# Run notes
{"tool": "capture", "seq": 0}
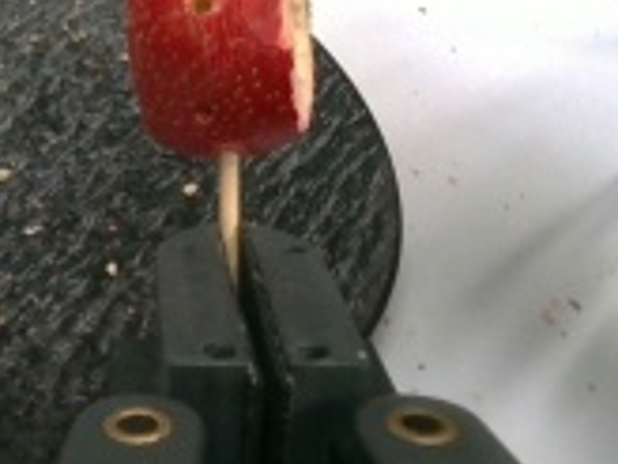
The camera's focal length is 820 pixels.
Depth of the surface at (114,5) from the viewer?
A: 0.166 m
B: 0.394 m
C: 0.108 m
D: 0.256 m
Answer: D
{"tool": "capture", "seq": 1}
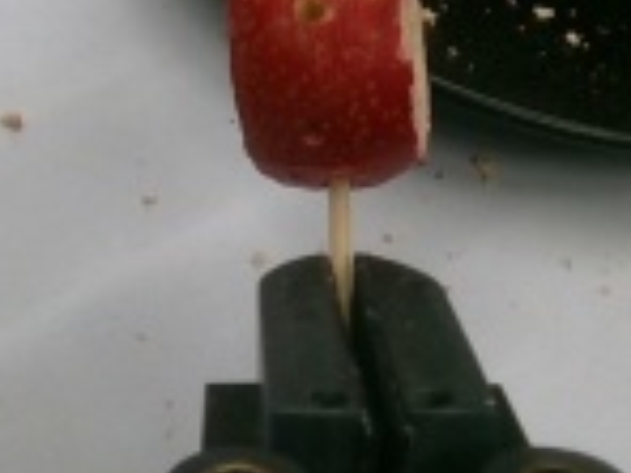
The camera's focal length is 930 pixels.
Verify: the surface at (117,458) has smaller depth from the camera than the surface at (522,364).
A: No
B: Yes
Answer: B
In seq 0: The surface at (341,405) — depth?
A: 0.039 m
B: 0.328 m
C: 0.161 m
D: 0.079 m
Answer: D
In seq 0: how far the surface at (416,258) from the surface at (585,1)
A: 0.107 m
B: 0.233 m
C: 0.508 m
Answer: B
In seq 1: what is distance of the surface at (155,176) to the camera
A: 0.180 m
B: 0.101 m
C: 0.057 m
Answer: A
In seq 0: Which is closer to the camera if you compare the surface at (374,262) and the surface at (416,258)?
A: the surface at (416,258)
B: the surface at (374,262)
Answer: B
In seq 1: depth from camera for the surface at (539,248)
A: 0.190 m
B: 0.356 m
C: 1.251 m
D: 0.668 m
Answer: A
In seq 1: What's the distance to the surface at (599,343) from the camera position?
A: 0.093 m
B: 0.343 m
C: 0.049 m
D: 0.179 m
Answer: D
